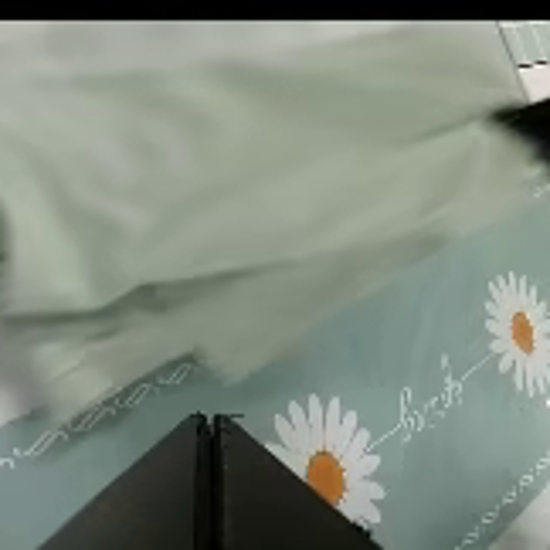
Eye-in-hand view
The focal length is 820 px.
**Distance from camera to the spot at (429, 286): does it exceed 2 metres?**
no

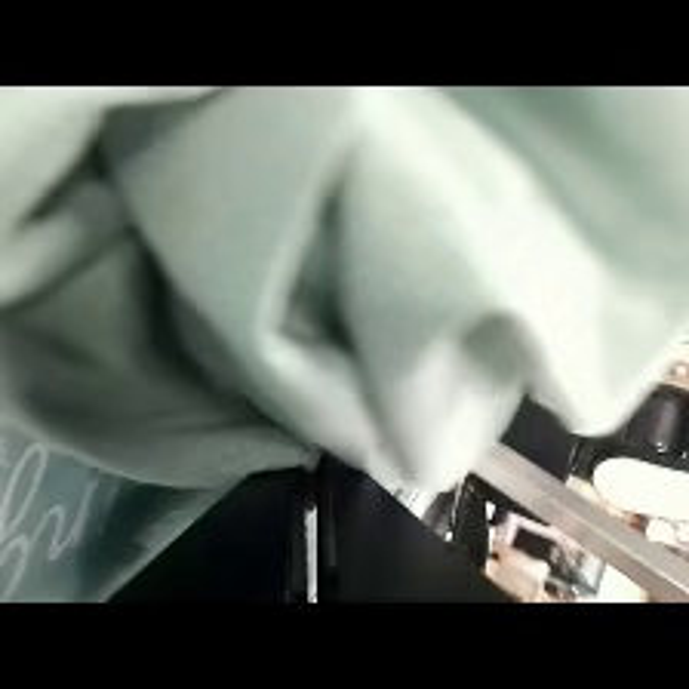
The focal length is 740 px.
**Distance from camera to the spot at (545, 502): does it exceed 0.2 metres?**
yes

